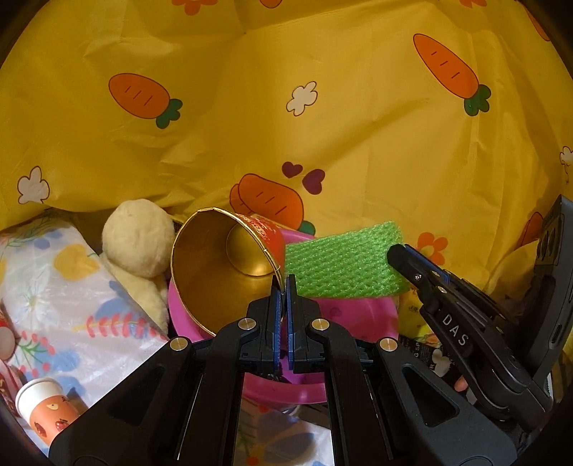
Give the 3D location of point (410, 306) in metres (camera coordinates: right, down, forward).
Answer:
(0.224, 0.137, 0.319)

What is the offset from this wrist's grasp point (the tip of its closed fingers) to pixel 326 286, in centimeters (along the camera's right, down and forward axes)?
(3.4, 1.1, 3.5)

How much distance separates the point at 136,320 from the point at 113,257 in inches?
6.02

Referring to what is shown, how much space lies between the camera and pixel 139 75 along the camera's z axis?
9.90 inches

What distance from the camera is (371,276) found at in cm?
15.8

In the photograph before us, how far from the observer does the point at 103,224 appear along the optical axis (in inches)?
12.52

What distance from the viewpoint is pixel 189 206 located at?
0.50 metres

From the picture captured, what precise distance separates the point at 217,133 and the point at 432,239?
47.8 cm

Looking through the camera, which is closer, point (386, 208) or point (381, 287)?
point (381, 287)

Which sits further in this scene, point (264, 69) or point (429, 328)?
point (264, 69)

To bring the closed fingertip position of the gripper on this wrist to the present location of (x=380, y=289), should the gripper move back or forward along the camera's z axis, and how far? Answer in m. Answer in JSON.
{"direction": "forward", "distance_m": 0.022}

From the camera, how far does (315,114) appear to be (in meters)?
0.33

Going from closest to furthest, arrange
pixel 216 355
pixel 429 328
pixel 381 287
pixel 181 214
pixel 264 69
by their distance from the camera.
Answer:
pixel 216 355 → pixel 381 287 → pixel 429 328 → pixel 264 69 → pixel 181 214

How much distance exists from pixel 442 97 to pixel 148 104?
520mm

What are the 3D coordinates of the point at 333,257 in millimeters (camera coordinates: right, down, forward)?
(42, 25, 177)

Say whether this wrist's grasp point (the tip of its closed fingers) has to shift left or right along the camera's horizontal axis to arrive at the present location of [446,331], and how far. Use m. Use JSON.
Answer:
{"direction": "right", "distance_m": 0.078}

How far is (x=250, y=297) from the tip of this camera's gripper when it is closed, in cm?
3.9

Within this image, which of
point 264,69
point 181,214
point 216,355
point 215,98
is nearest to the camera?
point 216,355

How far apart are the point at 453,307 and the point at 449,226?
0.31 meters

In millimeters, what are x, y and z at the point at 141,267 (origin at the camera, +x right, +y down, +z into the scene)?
(-230, 63, 296)

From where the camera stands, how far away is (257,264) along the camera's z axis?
0.17 metres

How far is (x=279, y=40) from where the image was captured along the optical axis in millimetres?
307

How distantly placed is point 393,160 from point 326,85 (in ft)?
0.56

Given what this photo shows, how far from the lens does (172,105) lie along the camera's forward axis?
344 millimetres

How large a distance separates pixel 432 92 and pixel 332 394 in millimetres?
398

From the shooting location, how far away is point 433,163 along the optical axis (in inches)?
11.25

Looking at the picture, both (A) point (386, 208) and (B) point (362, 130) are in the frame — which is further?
(A) point (386, 208)
